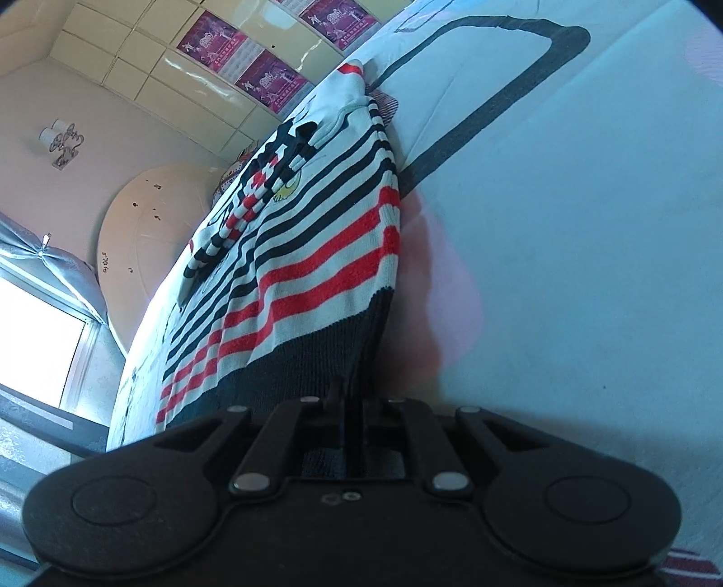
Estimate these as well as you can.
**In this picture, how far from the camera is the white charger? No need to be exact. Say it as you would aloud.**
Not visible.

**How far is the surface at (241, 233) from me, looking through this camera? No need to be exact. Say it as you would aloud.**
Seventeen inches.

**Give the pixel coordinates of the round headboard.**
(149, 226)

